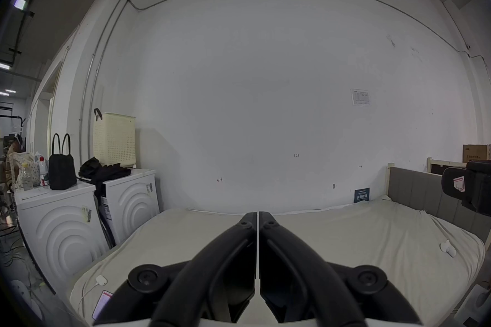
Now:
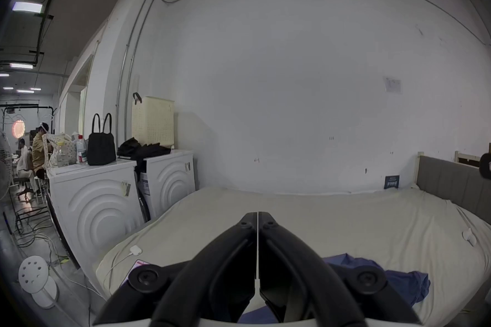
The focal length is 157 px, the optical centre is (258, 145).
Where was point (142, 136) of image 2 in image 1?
[102, 156]
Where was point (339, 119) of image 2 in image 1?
[304, 135]
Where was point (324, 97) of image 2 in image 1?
[288, 113]
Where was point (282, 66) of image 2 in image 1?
[246, 81]
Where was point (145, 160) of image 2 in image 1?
[104, 183]
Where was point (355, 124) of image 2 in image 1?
[321, 139]
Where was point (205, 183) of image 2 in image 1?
[169, 205]
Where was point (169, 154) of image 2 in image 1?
[130, 176]
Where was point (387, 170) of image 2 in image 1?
[356, 184]
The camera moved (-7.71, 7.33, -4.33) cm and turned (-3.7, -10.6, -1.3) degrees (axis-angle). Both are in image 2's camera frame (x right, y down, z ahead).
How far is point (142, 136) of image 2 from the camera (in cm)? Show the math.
Same point in image 1: (102, 156)
Lens distortion: too large to triangulate
Depth by eye: about 110.2 cm
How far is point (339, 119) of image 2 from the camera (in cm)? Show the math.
Same point in image 1: (304, 135)
Lens distortion: too large to triangulate
Depth by eye: about 121.0 cm
